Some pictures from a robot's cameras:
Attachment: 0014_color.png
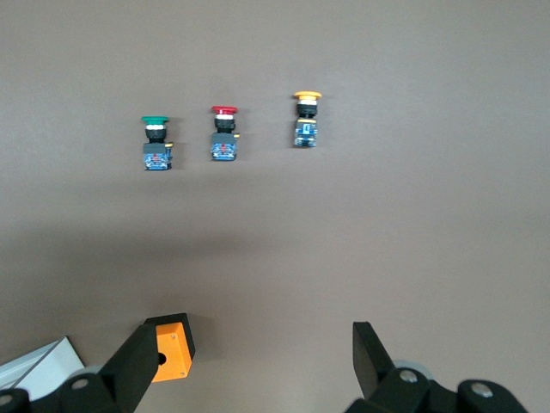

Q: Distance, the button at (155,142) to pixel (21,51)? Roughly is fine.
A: It comes to 23 cm.
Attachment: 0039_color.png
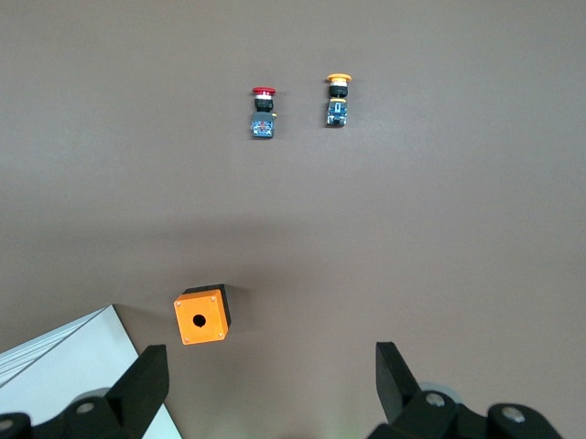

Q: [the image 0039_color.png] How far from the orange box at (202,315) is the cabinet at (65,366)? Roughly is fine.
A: approx 20 cm
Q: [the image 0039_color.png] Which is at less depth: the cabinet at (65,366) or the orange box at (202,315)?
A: Should be the cabinet.
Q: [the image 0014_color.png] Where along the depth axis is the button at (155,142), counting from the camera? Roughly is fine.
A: 48 cm, roughly.
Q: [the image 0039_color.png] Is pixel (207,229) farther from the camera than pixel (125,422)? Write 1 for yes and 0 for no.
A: 1
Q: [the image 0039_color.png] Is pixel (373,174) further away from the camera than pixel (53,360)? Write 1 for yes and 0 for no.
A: 1
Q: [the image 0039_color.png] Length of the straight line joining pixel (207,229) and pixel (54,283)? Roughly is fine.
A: Around 30 cm, point to point.
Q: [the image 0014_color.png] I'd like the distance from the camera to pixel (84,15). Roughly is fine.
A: The camera is 47 cm from pixel (84,15).
